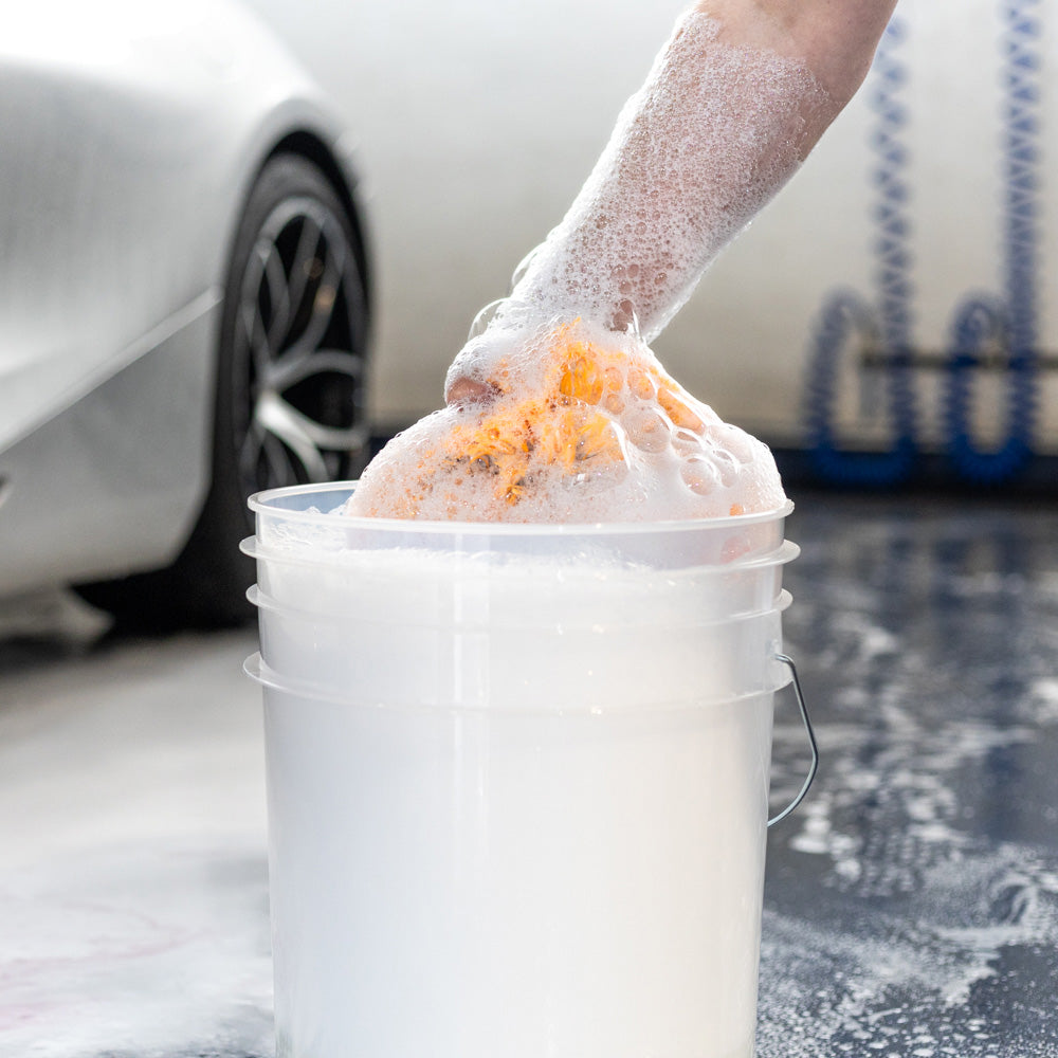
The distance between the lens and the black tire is 3.01 m.
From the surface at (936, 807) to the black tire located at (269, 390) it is 1.18 m.
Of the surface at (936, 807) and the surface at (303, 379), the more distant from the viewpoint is the surface at (303, 379).
